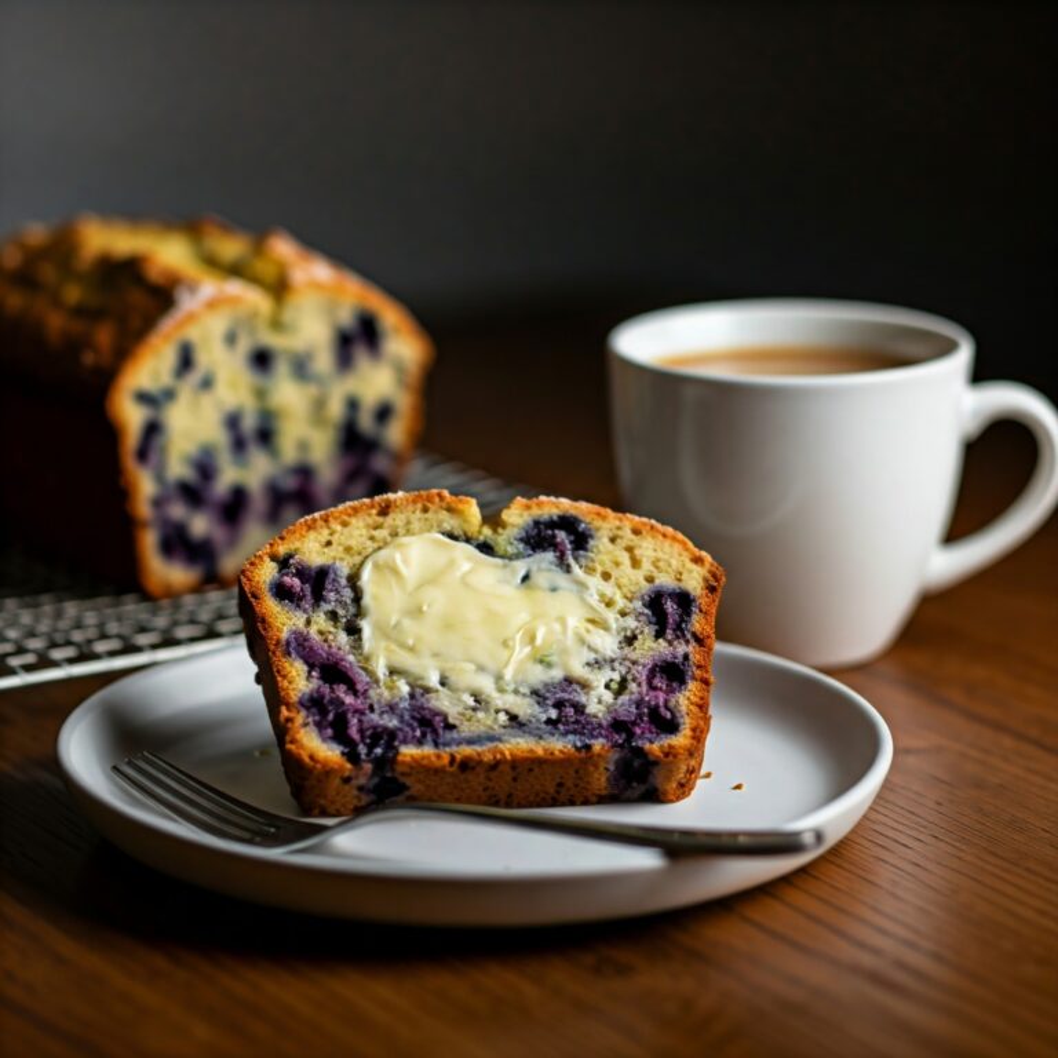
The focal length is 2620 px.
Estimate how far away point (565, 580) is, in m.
0.583
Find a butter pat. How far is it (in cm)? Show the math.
Location: (478, 619)
Edges: (362, 602), (616, 638)
Size in pixels = sqrt((616 - 362)^2 + (638 - 602)^2) = 257 px
True size: about 5.6 cm
Distance = focal length * true size / size in pixels = 2620 * 5.6 / 257 = 57.1 cm
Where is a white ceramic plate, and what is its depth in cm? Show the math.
Location: (451, 858)
Edges: (79, 803), (871, 796)
Size in pixels = sqrt((871 - 79)^2 + (803 - 796)^2) = 792 px
True size: about 16.8 cm
Distance = focal length * true size / size in pixels = 2620 * 16.8 / 792 = 55.6 cm
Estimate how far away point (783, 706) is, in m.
0.609
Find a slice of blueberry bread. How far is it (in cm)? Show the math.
Location: (484, 652)
Edges: (248, 644), (707, 660)
Size in pixels = sqrt((707 - 248)^2 + (660 - 644)^2) = 459 px
True size: about 10.0 cm
Distance = focal length * true size / size in pixels = 2620 * 10.0 / 459 = 57.1 cm
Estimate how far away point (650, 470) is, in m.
0.689
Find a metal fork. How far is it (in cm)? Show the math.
Location: (305, 834)
Edges: (112, 768), (817, 845)
Size in pixels = sqrt((817 - 112)^2 + (845 - 768)^2) = 709 px
True size: about 14.8 cm
Distance = focal length * true size / size in pixels = 2620 * 14.8 / 709 = 54.7 cm
